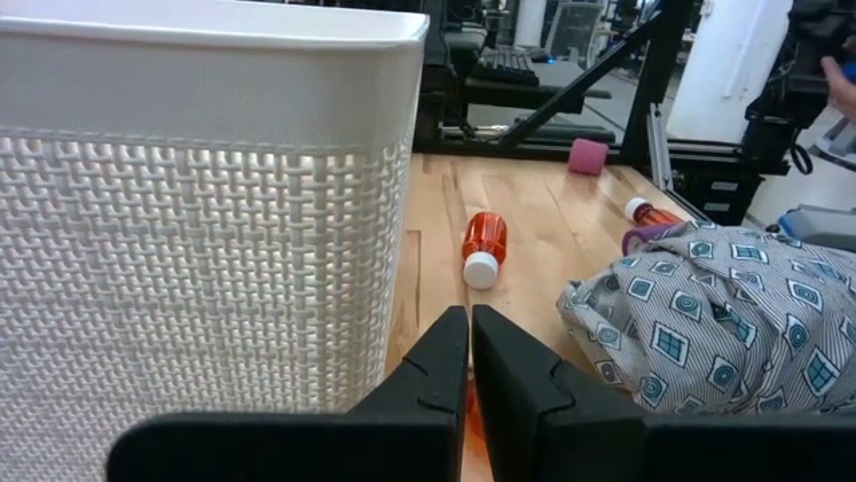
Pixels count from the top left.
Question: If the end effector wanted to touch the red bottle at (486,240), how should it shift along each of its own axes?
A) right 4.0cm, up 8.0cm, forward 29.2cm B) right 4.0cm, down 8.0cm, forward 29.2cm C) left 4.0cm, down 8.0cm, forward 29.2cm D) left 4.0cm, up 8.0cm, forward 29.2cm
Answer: B) right 4.0cm, down 8.0cm, forward 29.2cm

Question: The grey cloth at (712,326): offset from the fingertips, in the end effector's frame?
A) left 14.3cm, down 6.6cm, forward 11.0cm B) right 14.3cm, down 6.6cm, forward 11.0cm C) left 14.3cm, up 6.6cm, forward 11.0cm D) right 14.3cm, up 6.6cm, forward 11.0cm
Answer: B) right 14.3cm, down 6.6cm, forward 11.0cm

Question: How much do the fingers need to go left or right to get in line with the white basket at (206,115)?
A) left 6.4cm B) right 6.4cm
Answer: A) left 6.4cm

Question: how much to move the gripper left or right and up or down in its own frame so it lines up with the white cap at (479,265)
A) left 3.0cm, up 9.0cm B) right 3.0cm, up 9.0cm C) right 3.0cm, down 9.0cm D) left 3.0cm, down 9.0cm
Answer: C) right 3.0cm, down 9.0cm

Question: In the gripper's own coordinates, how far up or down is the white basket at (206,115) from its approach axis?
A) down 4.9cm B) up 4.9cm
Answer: B) up 4.9cm

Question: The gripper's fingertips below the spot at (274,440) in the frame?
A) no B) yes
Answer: A) no

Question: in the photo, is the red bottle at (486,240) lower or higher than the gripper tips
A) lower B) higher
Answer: B) higher

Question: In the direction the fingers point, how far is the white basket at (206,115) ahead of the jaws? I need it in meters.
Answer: 0.010m.

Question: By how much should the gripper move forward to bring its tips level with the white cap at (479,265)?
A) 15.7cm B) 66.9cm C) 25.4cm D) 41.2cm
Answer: C) 25.4cm

